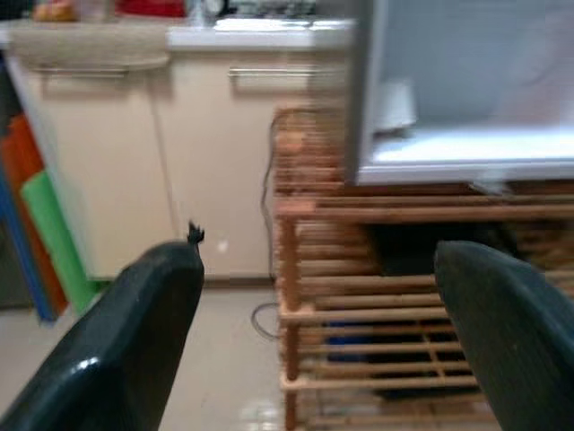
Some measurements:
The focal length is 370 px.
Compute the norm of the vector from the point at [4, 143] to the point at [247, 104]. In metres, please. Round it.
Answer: 0.56
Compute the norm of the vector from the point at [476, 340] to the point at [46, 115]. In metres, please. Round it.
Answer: 1.03
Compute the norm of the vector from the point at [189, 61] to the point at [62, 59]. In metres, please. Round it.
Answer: 0.27
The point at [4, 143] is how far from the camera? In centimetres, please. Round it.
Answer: 82
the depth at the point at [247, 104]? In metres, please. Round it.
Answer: 0.86
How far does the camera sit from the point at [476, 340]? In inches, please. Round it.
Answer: 3
